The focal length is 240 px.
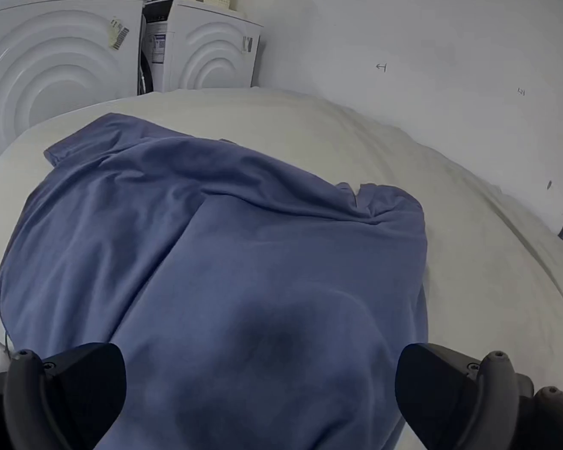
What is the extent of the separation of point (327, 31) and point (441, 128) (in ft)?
2.281

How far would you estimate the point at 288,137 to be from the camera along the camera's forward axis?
40.9 centimetres

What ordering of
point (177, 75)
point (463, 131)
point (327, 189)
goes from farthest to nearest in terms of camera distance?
point (463, 131), point (177, 75), point (327, 189)

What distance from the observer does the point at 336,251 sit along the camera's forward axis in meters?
0.188

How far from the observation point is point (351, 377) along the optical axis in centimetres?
11.9

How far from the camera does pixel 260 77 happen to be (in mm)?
1204

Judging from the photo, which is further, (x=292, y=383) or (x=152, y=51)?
(x=152, y=51)

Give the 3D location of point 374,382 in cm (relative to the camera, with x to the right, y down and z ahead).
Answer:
(5.6, 9.1, 11.8)

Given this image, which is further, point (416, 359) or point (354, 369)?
point (354, 369)

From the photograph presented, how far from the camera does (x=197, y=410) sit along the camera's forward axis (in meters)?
0.092

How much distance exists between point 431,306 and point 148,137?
38.5 cm

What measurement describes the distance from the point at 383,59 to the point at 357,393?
1210mm

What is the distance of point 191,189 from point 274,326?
147mm

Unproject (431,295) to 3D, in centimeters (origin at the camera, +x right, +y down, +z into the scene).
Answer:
(13.2, 6.0, 18.3)

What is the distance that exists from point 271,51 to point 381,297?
4.481 ft

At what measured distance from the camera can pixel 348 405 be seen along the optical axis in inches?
4.18

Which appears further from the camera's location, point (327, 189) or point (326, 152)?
point (326, 152)

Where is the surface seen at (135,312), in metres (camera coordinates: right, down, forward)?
(-0.086, 0.052, 0.122)

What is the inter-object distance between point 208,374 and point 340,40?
1.294 meters

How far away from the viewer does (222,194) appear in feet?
0.718

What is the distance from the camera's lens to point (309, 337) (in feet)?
0.440

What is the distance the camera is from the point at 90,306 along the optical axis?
11.6cm

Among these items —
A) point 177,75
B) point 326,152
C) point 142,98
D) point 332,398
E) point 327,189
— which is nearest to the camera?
point 332,398
